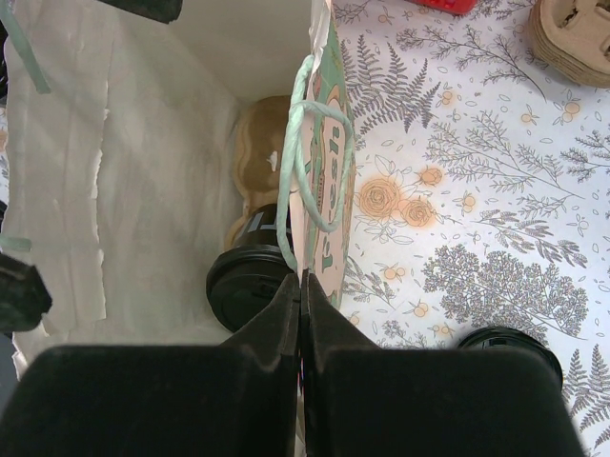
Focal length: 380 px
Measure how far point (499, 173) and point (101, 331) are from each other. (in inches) About 14.2 in.
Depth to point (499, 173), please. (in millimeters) Point (499, 173) sits about 366 mm away.
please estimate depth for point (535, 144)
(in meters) Maybe 0.361 m.
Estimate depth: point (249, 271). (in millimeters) Somewhere near 254 mm.
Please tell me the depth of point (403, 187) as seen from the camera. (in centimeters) About 38.0 cm.
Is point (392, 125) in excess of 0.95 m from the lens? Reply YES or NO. NO
